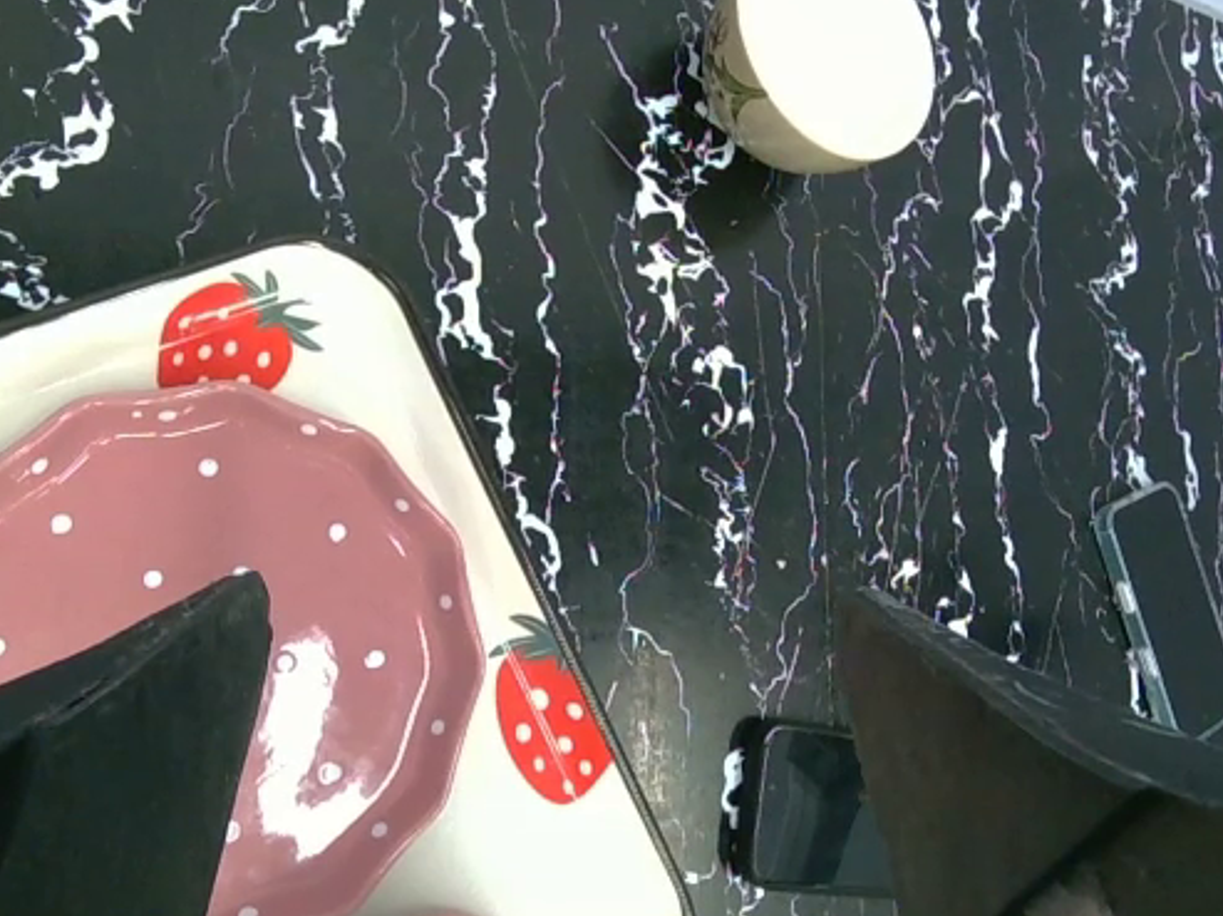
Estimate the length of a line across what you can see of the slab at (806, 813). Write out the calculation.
Physical size: about 7.6 cm
Edge pixels: (801, 893), (813, 724)
Apparent size = sqrt((813 - 801)^2 + (893 - 724)^2) = 169 px
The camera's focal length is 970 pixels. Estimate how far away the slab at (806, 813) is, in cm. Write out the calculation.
Depth = focal length * physical size / apparent size = 970 * 7.6 / 169 = 43.6 cm
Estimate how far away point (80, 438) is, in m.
0.32
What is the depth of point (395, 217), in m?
0.41
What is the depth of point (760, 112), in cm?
43.3
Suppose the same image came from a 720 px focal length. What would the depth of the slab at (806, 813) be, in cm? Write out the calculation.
Depth = focal length * physical size / apparent size = 720 * 7.6 / 169 = 32.4 cm
